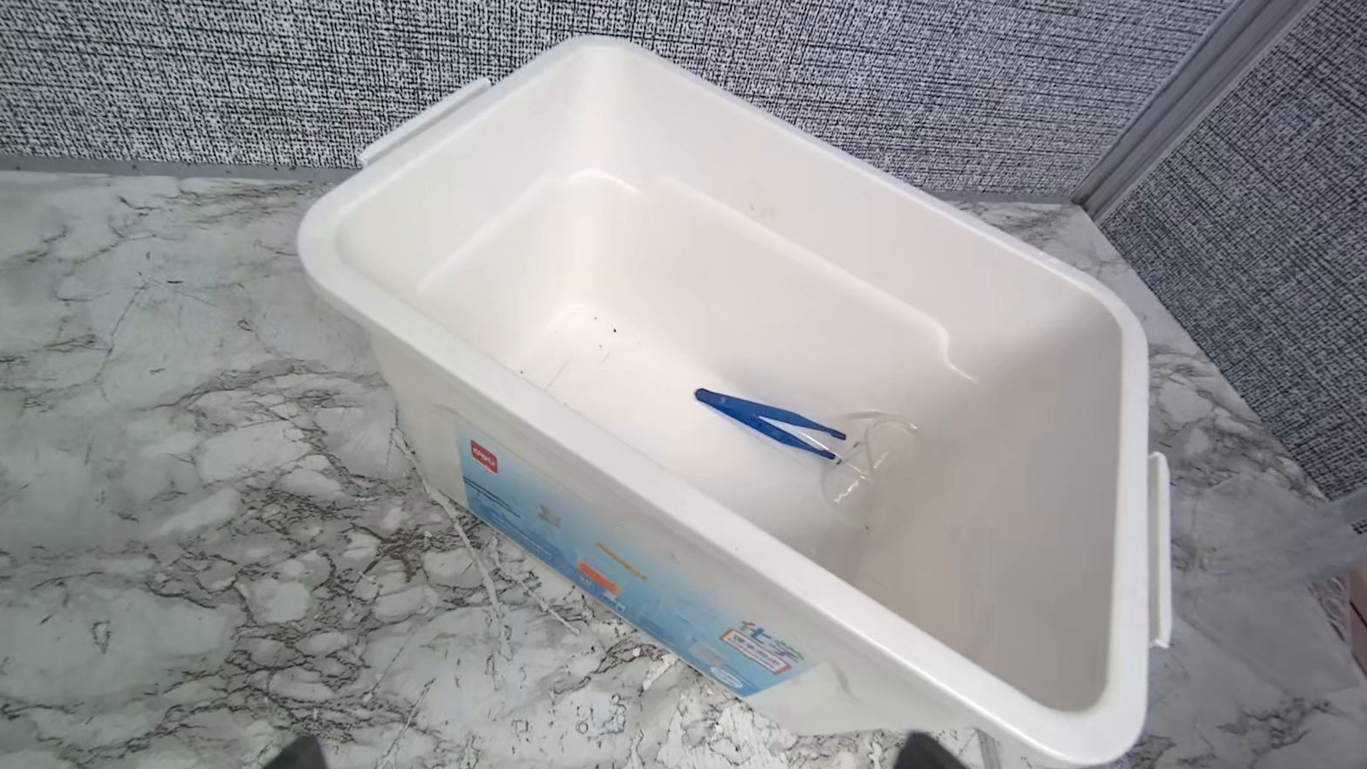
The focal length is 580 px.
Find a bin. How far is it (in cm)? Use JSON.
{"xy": [592, 245], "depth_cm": 41.1}
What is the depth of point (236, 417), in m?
0.362
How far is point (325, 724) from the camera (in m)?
0.288
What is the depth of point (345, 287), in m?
0.208
